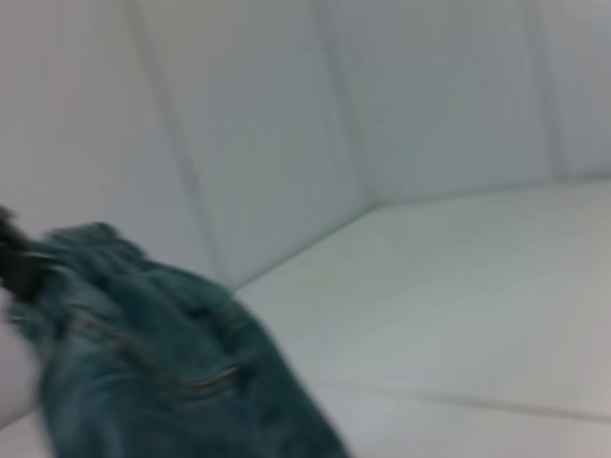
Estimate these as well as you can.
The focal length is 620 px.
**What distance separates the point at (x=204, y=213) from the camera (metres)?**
0.962 metres

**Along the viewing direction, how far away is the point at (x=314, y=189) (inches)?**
43.2 inches

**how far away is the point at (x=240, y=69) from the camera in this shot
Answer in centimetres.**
97.5 centimetres

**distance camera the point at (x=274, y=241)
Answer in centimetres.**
105.1 centimetres

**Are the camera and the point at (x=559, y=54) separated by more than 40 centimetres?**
Yes

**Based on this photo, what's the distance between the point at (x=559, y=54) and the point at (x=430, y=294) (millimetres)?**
384 millimetres

